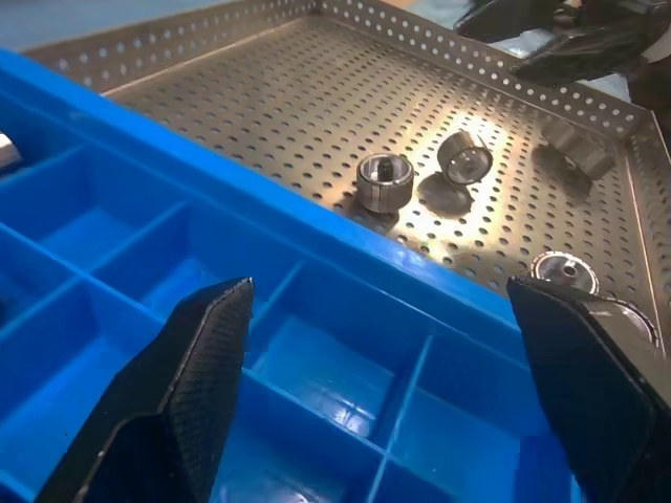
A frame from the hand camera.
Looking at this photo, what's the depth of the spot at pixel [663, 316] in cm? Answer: 26.4 cm.
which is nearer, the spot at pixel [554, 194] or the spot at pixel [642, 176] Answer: The spot at pixel [554, 194].
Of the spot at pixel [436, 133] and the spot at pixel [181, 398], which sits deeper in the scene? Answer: The spot at pixel [436, 133].
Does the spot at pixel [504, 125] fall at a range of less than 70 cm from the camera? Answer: Yes.
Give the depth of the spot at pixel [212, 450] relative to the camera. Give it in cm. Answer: 7.2 cm.
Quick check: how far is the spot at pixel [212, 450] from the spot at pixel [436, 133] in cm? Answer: 34.7 cm.
